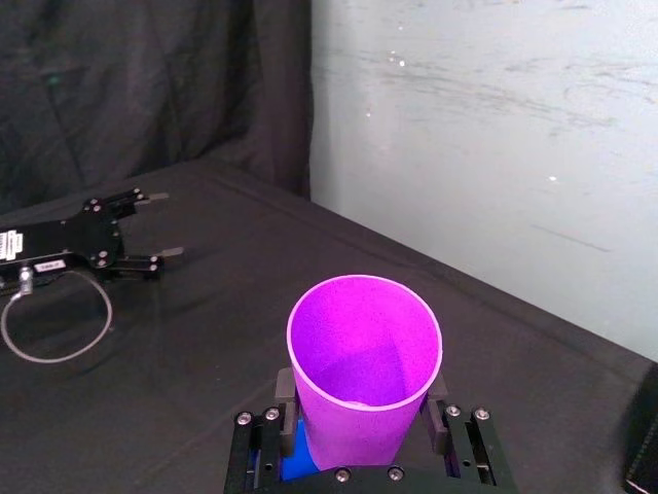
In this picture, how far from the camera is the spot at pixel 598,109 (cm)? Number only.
55
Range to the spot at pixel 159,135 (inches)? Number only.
31
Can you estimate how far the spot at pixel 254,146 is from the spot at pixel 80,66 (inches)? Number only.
14
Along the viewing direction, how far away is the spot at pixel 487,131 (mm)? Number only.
686
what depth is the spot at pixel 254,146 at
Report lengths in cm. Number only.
93
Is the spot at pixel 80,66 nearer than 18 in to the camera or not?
No.
